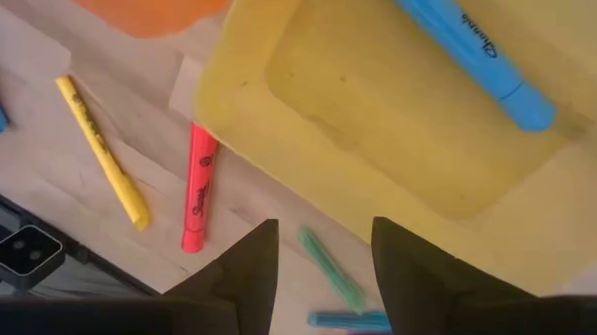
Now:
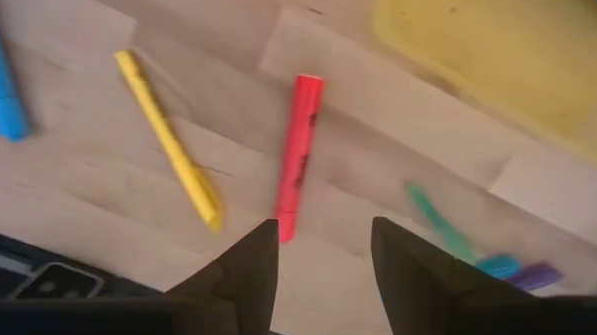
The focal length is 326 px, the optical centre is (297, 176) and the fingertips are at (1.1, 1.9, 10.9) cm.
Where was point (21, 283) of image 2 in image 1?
[3, 239]
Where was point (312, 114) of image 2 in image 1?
[205, 157]
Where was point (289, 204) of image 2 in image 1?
[191, 225]
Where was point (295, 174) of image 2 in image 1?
[194, 203]
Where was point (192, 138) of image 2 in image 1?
[122, 153]
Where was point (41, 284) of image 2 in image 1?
[15, 242]
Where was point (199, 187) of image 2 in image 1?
[127, 194]
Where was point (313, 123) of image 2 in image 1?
[209, 163]
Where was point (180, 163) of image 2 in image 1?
[110, 173]
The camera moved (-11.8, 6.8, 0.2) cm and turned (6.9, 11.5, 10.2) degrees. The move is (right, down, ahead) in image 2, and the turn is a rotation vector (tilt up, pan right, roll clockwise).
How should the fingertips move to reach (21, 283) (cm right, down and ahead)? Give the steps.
Same point in image 1: (3, 239)
Lens distortion: small
Without the rotation = (3, 239) rotated by (-6.9, -11.5, -10.2) degrees = (-138, 377)
Disparity in x = -138 − 21 = -159 px
Pixels from centre = -138 − 297 = -435 px
Depth = (focal length × move right − pixels from centre × move ahead) ÷ disparity = (326 × (-11.8) − (-435) × 0.2) ÷ (-159) = (-3846.8 − (-87)) ÷ (-159) = -3759.8 ÷ (-159) = 23.6 cm
Right of the camera ≈ -20.3 cm
Down from the camera ≈ 7.9 cm
Offset = (right, down, depth) − fingertips = (-20.3, 7.9, 23.6) − (1.1, 1.9, 10.9) = (-21.4, 6.0, 12.7) cm
If I closed now, would that point be between the fingertips? no
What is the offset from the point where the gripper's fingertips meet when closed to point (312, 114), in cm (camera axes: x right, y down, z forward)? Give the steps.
Same point in image 1: (205, 157)
Lens distortion: small
Without the rotation = (205, 157) rotated by (-6.9, -11.5, -10.2) degrees = (130, 221)
Disparity in x = 130 − 312 = -182 px
Pixels from centre = 130 − 297 = -167 px
Depth = (focal length × move right − pixels from centre × move ahead) ÷ disparity = (326 × (-11.8) − (-167) × 0.2) ÷ (-182) = (-3846.8 − (-33.4)) ÷ (-182) = -3813.4 ÷ (-182) = 21.0 cm
Right of the camera = (x − centre x) × depth ÷ focal length = (312 − 297) × 21.0 ÷ 326 = 1.0 cm
Down from the camera = (y − centre y) × depth ÷ focal length = (114 − 176) × 21.0 ÷ 326 = -4.0 cm
Offset = (right, down, depth) − fingertips = (1.0, -4.0, 21.0) − (1.1, 1.9, 10.9) = (-0.1, -5.9, 10.1) cm
If I closed now, would that point be between the fingertips? no
